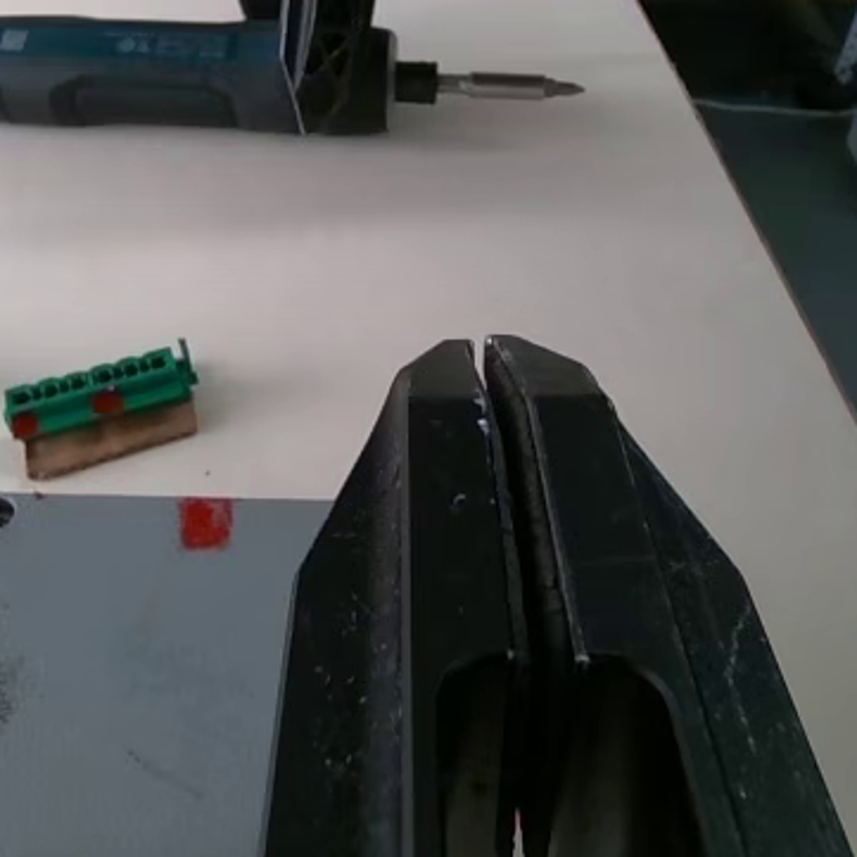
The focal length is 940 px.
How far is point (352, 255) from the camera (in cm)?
29.5
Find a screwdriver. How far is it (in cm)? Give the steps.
Location: (27, 72)
Edges: (246, 128), (249, 22)
Span in pixels = √((249 − 246)² + (128 − 22)²) = 106 px
Physical span ≈ 3.8 cm
Depth = focal length × physical span ÷ span in pixels = 940 × 3.8 ÷ 106 = 33.7 cm
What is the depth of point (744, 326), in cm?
27.6
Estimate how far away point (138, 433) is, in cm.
24.8
